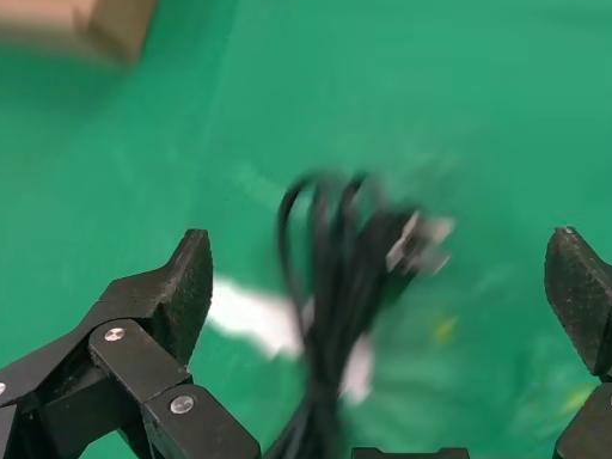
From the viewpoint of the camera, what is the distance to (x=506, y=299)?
0.278m

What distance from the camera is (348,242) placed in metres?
0.303

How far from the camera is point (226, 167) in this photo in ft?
1.109

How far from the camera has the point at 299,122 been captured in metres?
0.329

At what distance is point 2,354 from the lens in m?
0.359

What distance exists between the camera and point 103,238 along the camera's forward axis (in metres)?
0.353

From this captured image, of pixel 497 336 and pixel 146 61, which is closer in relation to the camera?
pixel 497 336

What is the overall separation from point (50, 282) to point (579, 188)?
0.335m

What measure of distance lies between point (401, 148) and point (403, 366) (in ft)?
0.414

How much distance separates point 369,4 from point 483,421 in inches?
10.24

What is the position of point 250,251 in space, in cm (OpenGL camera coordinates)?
(-3.3, -1.3, -32.4)

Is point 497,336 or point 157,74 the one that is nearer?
point 497,336

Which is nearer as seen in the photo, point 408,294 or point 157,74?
point 408,294

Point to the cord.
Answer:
[342, 269]

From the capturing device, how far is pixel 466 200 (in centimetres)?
29.2

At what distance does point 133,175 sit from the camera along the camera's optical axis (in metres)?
0.356

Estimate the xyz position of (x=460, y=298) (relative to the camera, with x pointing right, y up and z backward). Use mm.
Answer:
(86, -38, -285)

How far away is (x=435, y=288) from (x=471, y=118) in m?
0.102
